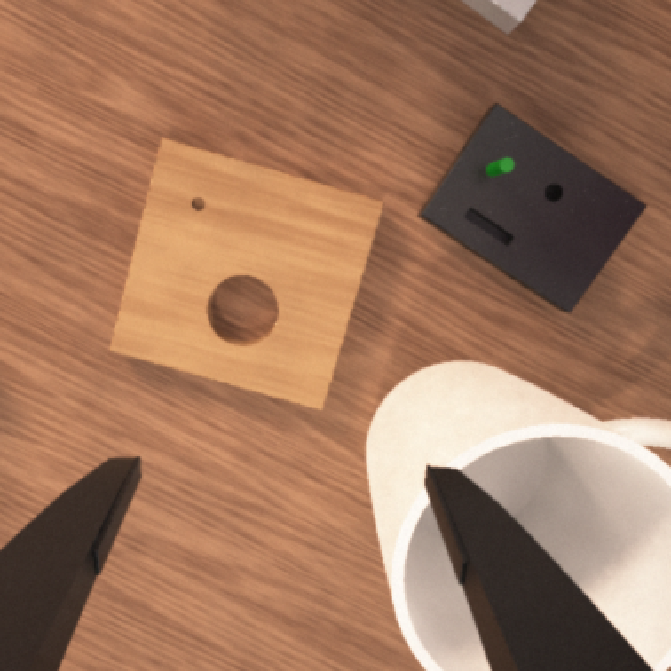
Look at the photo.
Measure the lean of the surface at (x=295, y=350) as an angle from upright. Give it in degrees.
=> Approximately 90 deg
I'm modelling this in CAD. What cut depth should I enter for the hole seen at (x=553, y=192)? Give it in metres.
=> Approximately 0.008 meters
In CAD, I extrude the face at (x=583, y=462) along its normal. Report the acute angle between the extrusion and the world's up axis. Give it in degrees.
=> Approximately 88 deg
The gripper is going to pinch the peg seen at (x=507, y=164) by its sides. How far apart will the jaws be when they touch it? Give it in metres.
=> Approximately 0.005 meters
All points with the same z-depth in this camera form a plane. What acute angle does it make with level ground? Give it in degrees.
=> Approximately 10 deg
